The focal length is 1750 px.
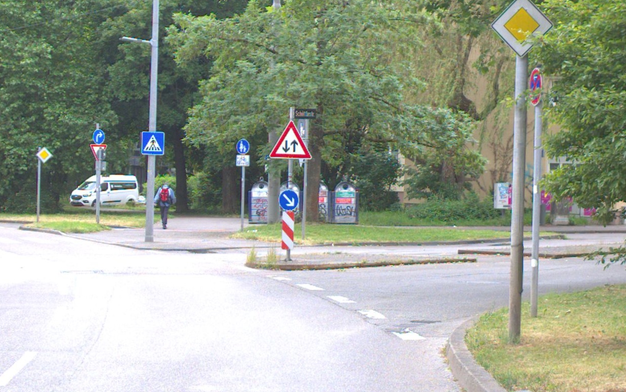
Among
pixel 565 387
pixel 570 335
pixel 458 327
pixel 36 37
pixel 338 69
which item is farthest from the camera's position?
pixel 36 37

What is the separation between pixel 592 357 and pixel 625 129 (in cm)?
199

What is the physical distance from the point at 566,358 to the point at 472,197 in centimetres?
5863

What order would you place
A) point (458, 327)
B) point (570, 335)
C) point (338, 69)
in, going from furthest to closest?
point (338, 69) > point (458, 327) > point (570, 335)

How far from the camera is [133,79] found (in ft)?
261

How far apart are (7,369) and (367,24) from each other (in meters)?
38.5

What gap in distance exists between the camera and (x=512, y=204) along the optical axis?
70.1m

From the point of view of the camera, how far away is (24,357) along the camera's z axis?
15.9 meters

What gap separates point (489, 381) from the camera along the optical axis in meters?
13.1

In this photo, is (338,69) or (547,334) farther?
(338,69)

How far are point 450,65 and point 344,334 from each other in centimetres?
4784

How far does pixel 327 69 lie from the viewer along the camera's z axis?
167 feet

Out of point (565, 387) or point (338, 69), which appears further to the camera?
point (338, 69)

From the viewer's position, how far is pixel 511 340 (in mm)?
16596

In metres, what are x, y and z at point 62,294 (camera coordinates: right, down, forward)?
(-3.57, 1.40, 24.86)

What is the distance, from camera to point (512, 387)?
1254 cm

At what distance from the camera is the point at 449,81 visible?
6602 centimetres

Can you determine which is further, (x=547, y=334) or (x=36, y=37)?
(x=36, y=37)

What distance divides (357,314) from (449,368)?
6699 millimetres

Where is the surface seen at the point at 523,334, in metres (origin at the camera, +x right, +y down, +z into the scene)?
(2.09, 1.36, 17.38)

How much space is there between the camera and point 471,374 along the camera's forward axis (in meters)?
14.3

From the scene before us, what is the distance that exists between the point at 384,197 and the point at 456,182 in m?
6.85

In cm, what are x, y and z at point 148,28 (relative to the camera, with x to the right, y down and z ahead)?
(-739, -746, 7833)
